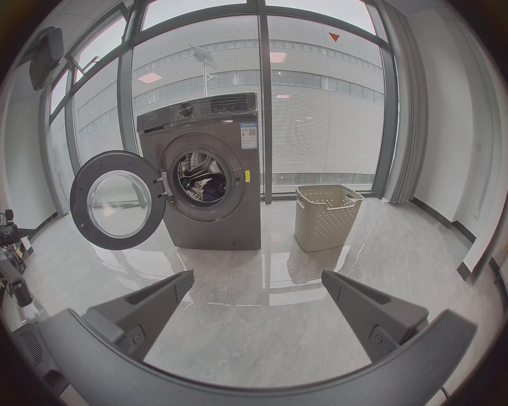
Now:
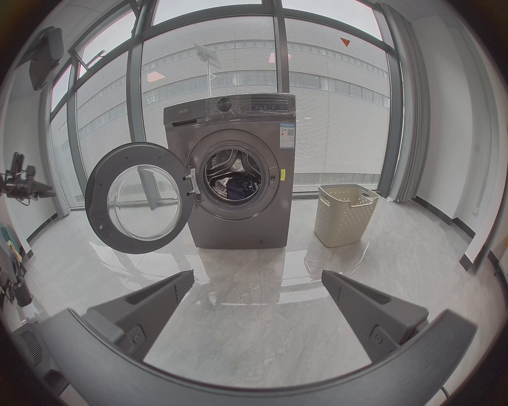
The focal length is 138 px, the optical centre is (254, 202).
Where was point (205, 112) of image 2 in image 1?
[170, 118]
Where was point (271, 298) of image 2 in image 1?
[236, 300]
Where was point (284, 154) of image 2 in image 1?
[247, 155]
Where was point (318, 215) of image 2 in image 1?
[296, 217]
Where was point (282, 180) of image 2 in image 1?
[247, 182]
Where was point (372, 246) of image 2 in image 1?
[357, 252]
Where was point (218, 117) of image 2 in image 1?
[181, 122]
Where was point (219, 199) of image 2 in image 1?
[191, 200]
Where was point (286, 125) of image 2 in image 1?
[247, 125]
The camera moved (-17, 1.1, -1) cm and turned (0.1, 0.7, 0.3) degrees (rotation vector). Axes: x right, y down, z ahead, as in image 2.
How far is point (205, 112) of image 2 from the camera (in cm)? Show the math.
Same point in image 1: (170, 118)
Lens distortion: too large to triangulate
Depth by eye ≈ 49.0 cm
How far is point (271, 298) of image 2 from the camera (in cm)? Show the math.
Same point in image 1: (236, 300)
Lens distortion: too large to triangulate
Depth by eye ≈ 55.7 cm
